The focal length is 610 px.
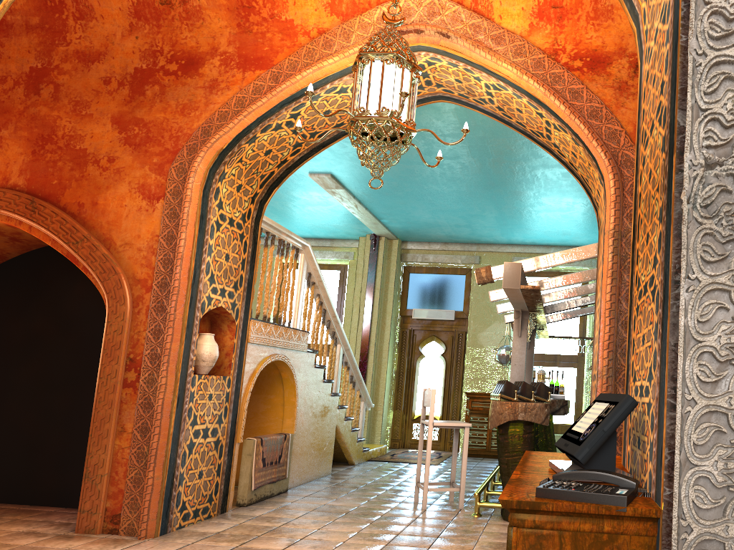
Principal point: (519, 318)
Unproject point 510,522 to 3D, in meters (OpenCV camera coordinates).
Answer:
(0.00, 0.60, 1.81)

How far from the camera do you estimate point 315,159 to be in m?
8.58

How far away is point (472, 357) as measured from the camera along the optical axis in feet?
42.2

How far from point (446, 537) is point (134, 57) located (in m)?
5.26

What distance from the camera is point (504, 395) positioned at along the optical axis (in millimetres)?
6332

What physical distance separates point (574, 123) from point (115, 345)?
4.33 metres

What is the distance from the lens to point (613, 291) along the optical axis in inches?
194

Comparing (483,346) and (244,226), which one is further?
(483,346)

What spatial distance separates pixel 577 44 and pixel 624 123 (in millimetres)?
826

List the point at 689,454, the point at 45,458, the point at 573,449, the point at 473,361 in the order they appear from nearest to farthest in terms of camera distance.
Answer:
the point at 689,454
the point at 573,449
the point at 45,458
the point at 473,361

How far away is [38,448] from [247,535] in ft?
8.58

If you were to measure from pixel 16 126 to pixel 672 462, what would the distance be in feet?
22.0

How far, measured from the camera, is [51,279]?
20.5 ft

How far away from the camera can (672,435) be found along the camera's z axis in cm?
173

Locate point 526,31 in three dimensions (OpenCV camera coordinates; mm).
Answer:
(64, -2491, 5298)

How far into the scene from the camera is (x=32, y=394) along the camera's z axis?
612cm

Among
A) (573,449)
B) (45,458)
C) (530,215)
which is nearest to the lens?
(573,449)

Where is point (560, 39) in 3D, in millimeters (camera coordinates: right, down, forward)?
(356, -2423, 5284)

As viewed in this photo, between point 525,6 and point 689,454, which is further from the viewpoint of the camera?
point 525,6

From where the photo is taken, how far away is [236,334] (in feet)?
20.2

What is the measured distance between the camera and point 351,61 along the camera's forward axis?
541 cm

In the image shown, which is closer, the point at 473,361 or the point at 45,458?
the point at 45,458

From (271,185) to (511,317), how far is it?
4.47 m
